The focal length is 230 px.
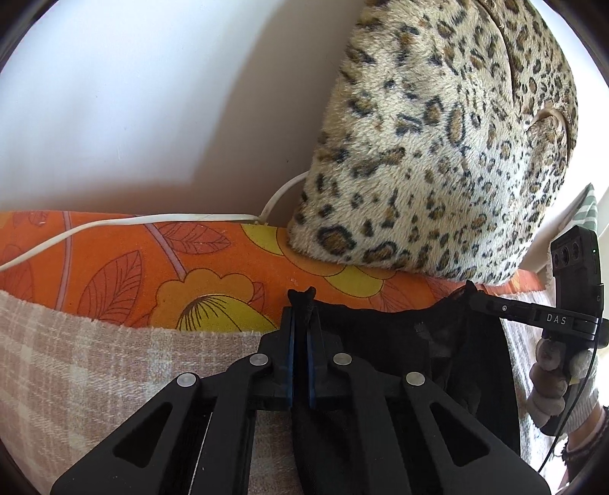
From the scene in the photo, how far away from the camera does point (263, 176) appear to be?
0.215m

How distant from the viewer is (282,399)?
0.065 metres

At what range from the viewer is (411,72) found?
0.321ft

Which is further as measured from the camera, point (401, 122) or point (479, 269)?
point (479, 269)

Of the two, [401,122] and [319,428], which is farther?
[401,122]

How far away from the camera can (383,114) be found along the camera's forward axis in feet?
0.379

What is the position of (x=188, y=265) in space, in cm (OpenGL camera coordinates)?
(-7.0, -0.7, -13.3)

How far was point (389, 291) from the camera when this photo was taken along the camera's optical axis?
6.84 inches

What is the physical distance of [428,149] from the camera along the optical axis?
0.433ft

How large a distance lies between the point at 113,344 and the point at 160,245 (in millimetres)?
71

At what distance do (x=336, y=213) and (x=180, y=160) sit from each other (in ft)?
0.515

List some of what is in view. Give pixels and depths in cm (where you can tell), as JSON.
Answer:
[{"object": "plain white wall", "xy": [133, 95], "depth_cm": 12.8}, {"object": "big leopard-print pillow", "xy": [437, 144], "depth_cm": 13.0}, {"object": "orange sheet", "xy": [160, 266], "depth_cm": 12.5}, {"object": "black garment", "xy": [400, 342]}, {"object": "white cable", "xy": [130, 221]}, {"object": "pinkish woven blanket", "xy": [95, 380]}]

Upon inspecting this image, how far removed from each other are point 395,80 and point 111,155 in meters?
0.254

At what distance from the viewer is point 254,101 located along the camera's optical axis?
0.162 meters

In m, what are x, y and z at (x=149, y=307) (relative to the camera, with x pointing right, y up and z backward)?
(-0.084, -0.029, -0.107)

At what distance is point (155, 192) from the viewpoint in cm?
20.3

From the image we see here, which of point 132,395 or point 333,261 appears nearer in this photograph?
point 132,395

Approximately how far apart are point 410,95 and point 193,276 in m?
0.173
